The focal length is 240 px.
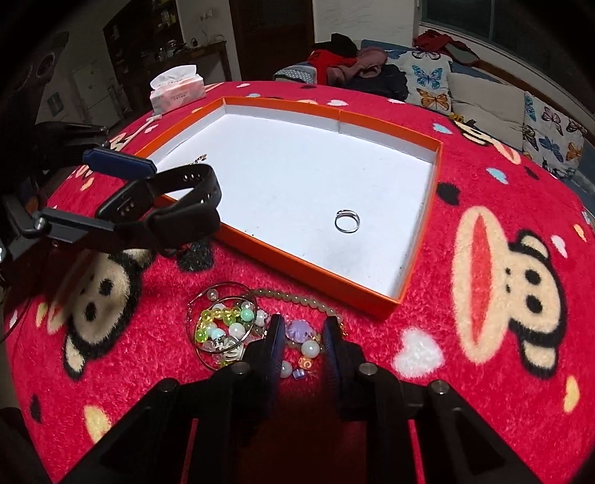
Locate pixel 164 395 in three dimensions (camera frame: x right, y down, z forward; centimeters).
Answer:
(-4.4, 5.0, 5.8)

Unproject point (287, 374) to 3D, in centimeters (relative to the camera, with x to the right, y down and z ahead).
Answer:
(-0.6, 7.2, 11.7)

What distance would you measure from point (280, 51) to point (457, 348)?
2.556 meters

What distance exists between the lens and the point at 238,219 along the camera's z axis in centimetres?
18.6

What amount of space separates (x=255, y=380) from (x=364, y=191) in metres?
0.170

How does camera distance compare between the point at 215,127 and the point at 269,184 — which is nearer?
the point at 269,184

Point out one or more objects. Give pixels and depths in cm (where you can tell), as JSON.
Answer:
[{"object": "tissue pack", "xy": [178, 86], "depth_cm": 38.4}, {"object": "red monkey-print blanket", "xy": [496, 261], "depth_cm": 14.6}, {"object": "orange box", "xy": [301, 258]}, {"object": "purple shell charm", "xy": [299, 330], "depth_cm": 13.1}, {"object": "silver ring", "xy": [346, 223]}, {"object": "wristband", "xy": [183, 218], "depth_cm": 9.0}]

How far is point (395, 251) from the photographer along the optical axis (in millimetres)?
159

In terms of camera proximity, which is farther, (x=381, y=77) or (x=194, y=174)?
(x=381, y=77)

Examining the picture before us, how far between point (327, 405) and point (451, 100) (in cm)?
176.1

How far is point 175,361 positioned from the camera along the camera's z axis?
12.0 cm

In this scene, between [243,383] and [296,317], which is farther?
[296,317]

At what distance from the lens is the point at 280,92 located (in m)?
0.390

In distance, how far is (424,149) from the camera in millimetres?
215

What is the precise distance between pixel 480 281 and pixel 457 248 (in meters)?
0.033

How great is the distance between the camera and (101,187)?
259 mm

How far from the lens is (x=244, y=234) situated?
0.456ft

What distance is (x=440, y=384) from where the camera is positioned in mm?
59
